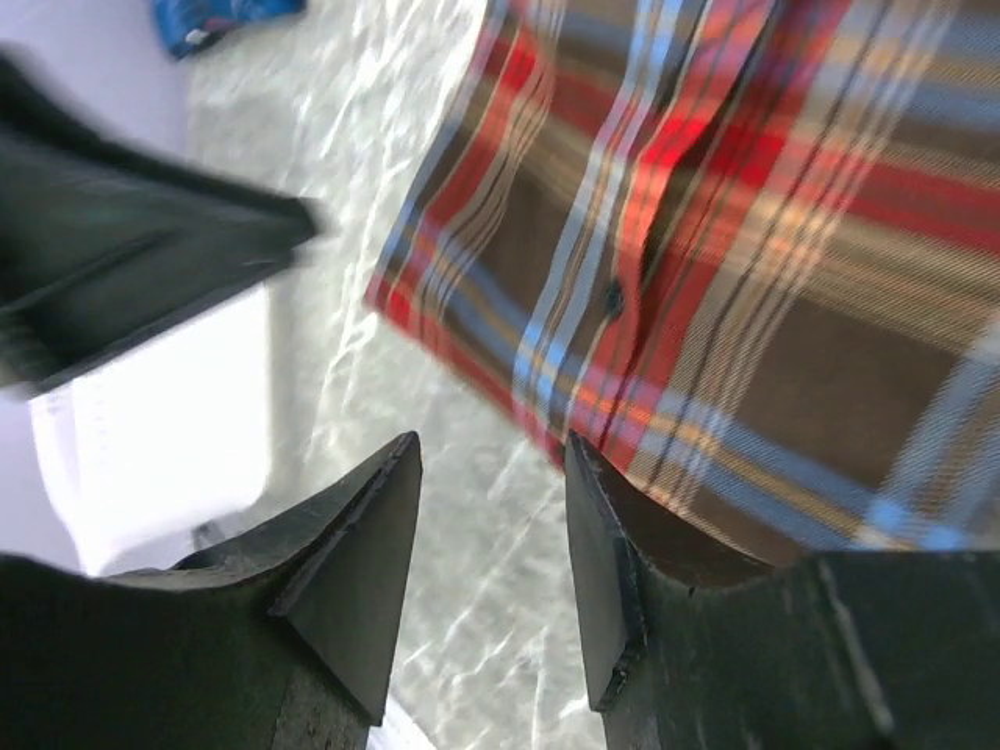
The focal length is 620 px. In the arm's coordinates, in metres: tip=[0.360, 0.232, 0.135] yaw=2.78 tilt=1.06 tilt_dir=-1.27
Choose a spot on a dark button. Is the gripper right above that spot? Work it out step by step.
Dark button: at (613, 297)
Going straight down, the gripper lands at: (653, 413)
Error right in the image ~ -0.013 m
Error up in the image ~ 0.036 m
Image right, in the arm's axes = (cos(yaw), sin(yaw)) = (cos(2.78), sin(2.78)) = (-0.935, 0.354)
Image up, in the arm's axes = (-sin(yaw), cos(yaw)) = (-0.354, -0.935)
Move = error right * image right + error up * image up = -0.013 * (-0.935, 0.354) + 0.036 * (-0.354, -0.935) = (-0.001, -0.038) m
Goal = tip + move = (0.360, 0.232) + (-0.001, -0.038) = (0.359, 0.194) m
Length of the move = sqrt((-0.001)**2 + (-0.038)**2) = 0.038 m
Lined up (within 0.02 m)? 0.038 >= 0.02, so no
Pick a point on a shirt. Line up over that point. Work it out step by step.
Shirt: at (696, 233)
Going straight down, the gripper lands at: (653, 413)
Error right in the image ~ 0.010 m
Error up in the image ~ 0.055 m
Image right, in the arm's axes = (cos(yaw), sin(yaw)) = (cos(2.78), sin(2.78)) = (-0.935, 0.354)
Image up, in the arm's axes = (-sin(yaw), cos(yaw)) = (-0.354, -0.935)
Move = error right * image right + error up * image up = 0.010 * (-0.935, 0.354) + 0.055 * (-0.354, -0.935) = (-0.029, -0.048) m
Goal = tip + move = (0.360, 0.232) + (-0.029, -0.048) = (0.331, 0.184) m
Length of the move = sqrt((-0.029)**2 + (-0.048)**2) = 0.056 m
Lined up before moving (within 0.02 m)? 0.056 >= 0.02, so no
